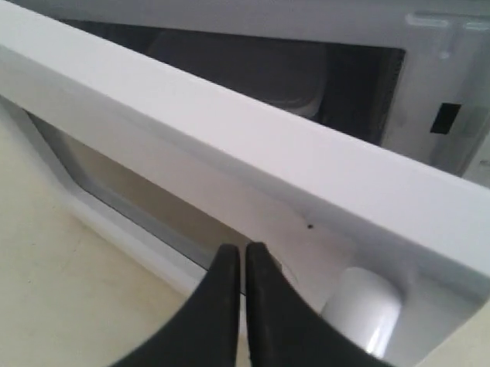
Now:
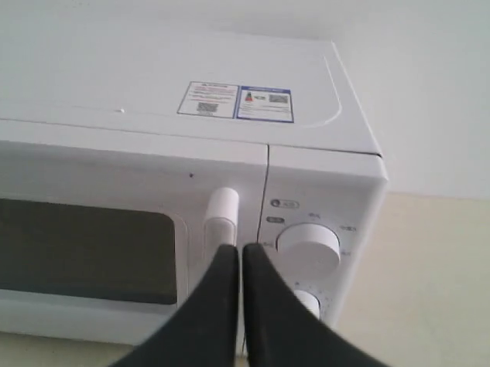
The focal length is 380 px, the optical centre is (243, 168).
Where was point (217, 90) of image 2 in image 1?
out of view
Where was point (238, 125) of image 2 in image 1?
out of view
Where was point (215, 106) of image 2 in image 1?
out of view
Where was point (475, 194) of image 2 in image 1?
out of view
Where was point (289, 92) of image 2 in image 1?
out of view
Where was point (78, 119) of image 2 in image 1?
out of view
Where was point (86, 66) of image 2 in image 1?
out of view
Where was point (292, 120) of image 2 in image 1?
out of view
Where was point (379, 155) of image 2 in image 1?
out of view
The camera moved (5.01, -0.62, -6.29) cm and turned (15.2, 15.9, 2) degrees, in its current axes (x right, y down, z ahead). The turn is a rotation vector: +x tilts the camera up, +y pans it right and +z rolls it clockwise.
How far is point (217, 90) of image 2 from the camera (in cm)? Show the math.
Same point in image 1: out of view, so can't triangulate
Depth ≈ 33.7 cm
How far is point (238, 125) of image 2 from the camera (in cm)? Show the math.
Same point in image 1: out of view, so can't triangulate
Depth ≈ 28.7 cm
